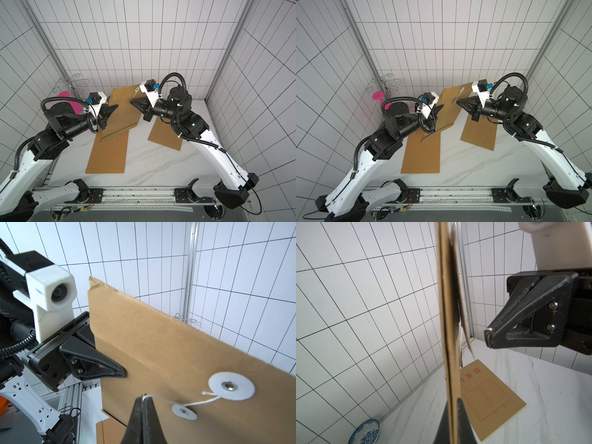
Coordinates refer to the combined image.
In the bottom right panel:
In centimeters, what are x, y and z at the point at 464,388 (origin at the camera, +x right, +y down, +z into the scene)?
(10.3, 26.7, 62.5)

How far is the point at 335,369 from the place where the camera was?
475 millimetres

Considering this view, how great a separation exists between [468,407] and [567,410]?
377 millimetres

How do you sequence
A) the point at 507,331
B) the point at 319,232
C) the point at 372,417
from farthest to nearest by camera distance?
the point at 372,417 > the point at 319,232 > the point at 507,331

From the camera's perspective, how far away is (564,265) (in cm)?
11.7

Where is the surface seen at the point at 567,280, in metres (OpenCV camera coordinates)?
(0.103, -0.041, 0.099)

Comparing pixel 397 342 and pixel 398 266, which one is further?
pixel 397 342

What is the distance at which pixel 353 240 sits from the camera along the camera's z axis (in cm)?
42.8

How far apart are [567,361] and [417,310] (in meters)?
0.82

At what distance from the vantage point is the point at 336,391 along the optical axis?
0.49 meters

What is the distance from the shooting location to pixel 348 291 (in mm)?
448

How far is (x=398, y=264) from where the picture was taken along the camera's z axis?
1.763 ft

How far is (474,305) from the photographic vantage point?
0.88 meters

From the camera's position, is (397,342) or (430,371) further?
(430,371)

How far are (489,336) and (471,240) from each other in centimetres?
75.4

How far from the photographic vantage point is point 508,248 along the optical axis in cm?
57.4

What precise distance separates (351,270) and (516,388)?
0.80m
